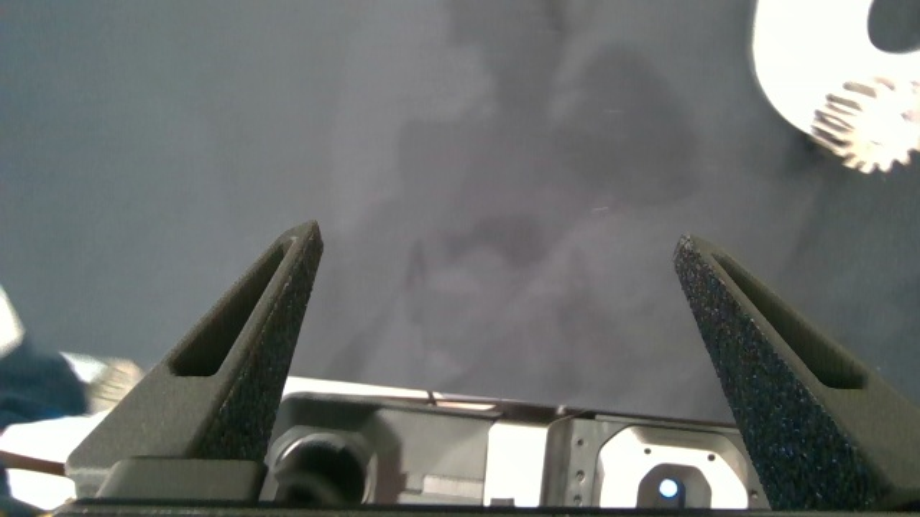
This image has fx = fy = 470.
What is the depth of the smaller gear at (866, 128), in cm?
23.0
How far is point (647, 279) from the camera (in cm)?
30.3
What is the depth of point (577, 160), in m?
0.270
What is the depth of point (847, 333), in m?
0.310
